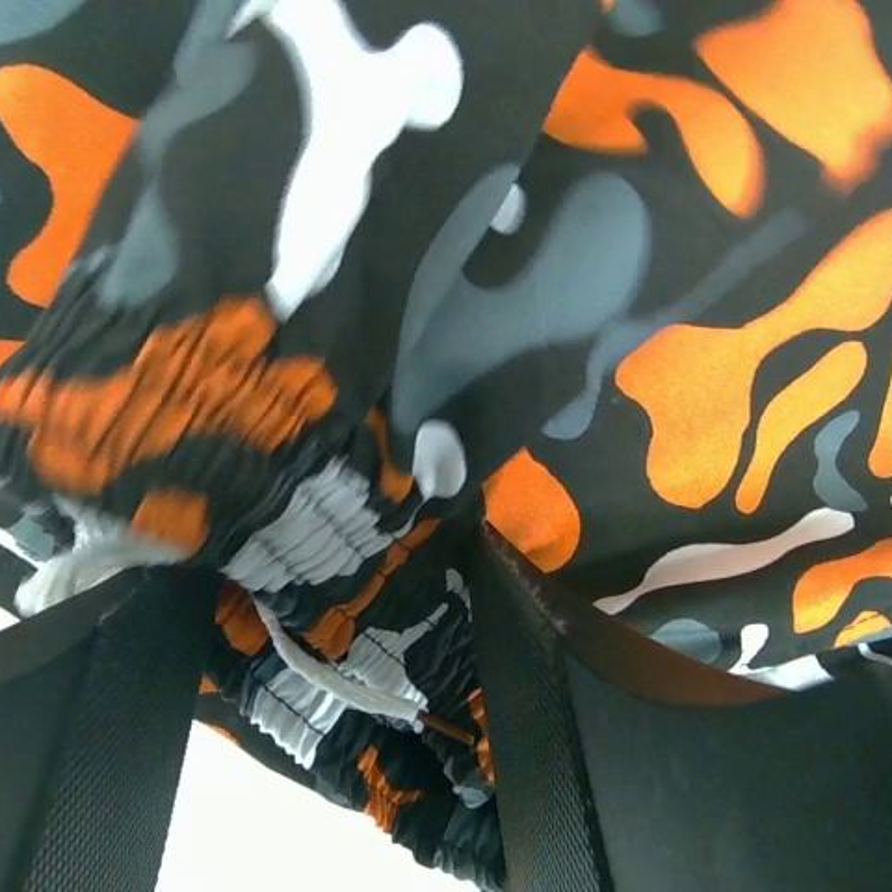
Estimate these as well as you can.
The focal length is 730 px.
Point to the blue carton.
No blue carton in this image.
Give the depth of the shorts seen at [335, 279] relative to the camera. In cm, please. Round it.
10
